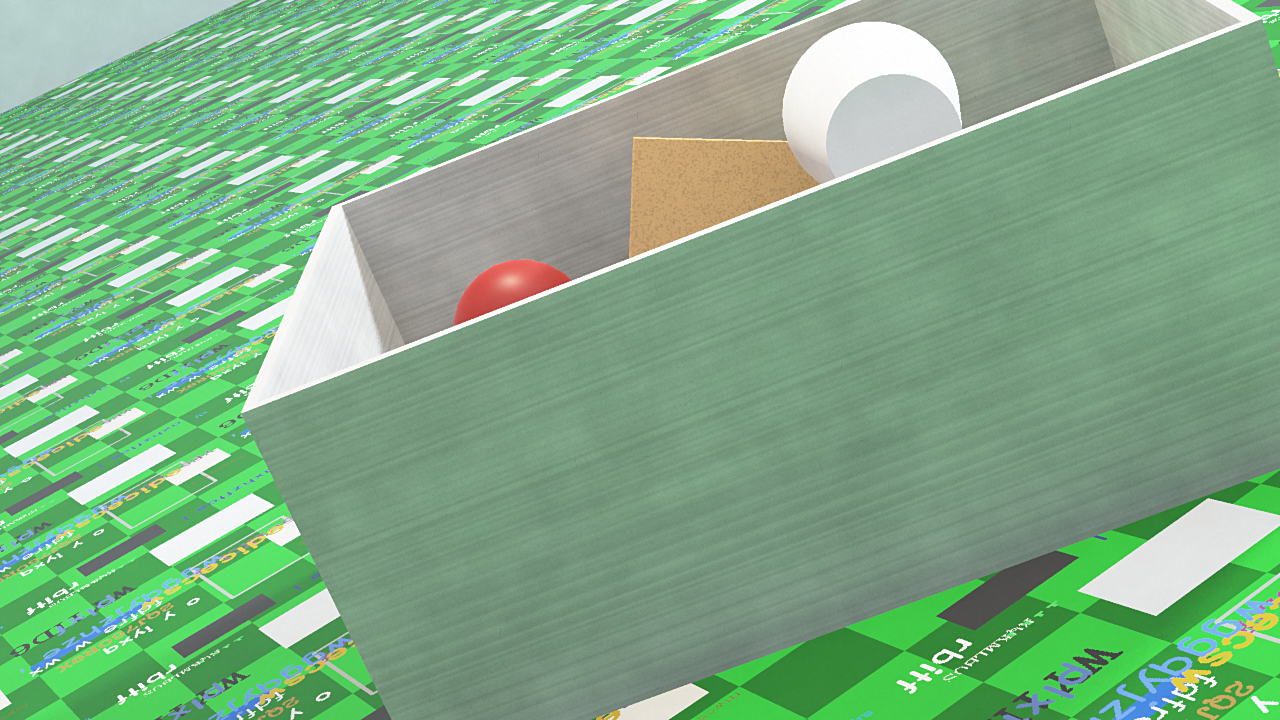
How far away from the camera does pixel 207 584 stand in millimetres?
1144

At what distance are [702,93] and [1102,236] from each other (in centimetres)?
32.3

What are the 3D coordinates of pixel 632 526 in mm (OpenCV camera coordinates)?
(-3, 64, 806)

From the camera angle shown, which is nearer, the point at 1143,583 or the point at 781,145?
the point at 1143,583

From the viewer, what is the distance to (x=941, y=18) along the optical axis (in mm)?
1041

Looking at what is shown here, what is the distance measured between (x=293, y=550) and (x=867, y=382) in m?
0.456

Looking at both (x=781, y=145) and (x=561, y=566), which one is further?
(x=781, y=145)

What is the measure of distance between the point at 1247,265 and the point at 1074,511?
11.4 cm

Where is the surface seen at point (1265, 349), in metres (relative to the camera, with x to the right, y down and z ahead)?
(0.235, -0.004, 0.789)

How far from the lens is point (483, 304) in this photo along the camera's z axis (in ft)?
2.987

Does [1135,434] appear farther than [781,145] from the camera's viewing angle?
No

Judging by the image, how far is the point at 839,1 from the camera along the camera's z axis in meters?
1.910

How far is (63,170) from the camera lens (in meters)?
2.848

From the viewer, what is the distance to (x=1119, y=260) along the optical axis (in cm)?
77.6

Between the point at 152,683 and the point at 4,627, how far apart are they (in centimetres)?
20.6

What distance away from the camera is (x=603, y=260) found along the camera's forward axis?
3.535ft

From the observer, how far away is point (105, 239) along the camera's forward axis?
88.17 inches
